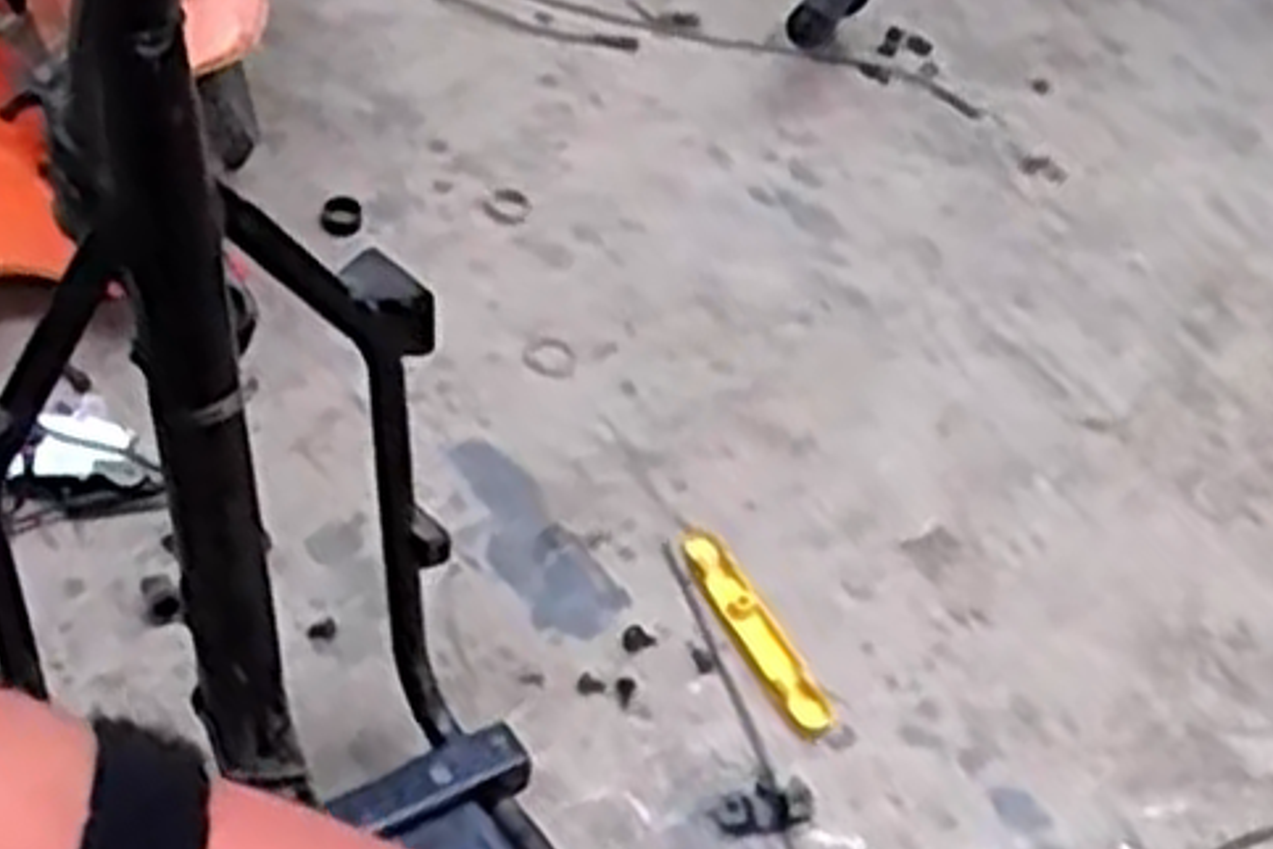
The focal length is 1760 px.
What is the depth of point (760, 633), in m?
1.022
